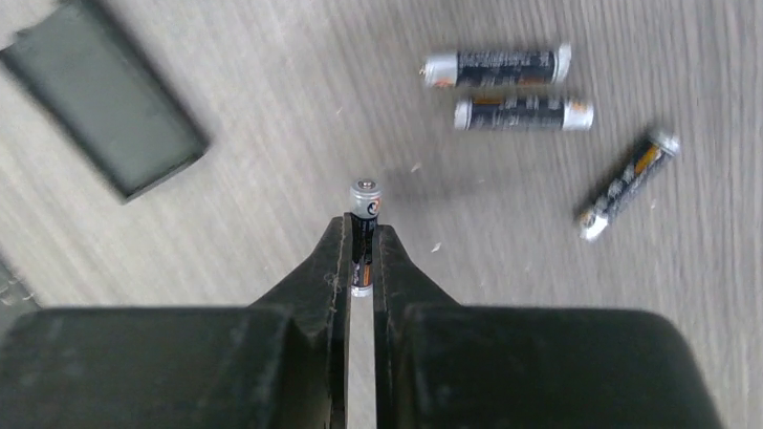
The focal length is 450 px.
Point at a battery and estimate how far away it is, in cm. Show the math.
Position in the image: (655, 151)
Edges: (580, 229), (672, 133)
Span in the image = sqrt((672 - 580)^2 + (229 - 133)^2) = 133 px
True span ≈ 4.2 cm
Depth = focal length * true span / span in the image = 450 * 4.2 / 133 = 14.2 cm
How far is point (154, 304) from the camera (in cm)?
19.3
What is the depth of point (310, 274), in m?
0.095
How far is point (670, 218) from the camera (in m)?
0.161
